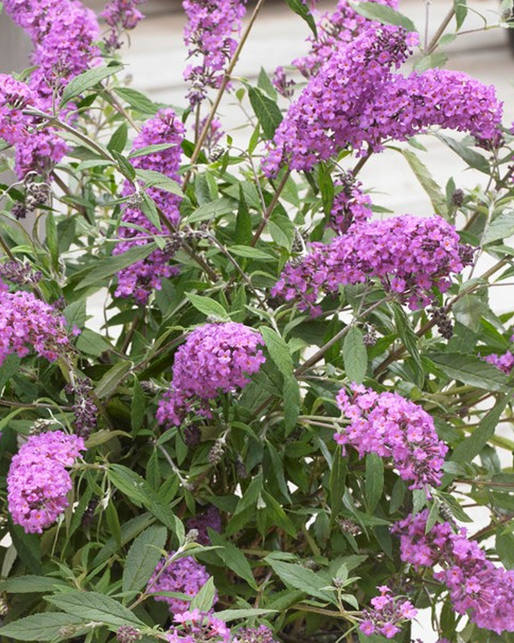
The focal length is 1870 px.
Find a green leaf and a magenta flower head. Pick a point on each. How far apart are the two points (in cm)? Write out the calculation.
Green leaf: at (95, 607), depth ≈ 128.3 cm
Magenta flower head: at (393, 433), depth ≈ 125.5 cm
Difference across the image ≈ 23.6 cm
Depth difference = 128.3 - 125.5 = 2.8 cm
Total distance = √(difference across the image² + depth difference²) = √(23.6² + 2.8²) = 23.8 cm
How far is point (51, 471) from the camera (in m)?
1.268
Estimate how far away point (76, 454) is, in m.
1.305
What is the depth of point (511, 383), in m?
1.450
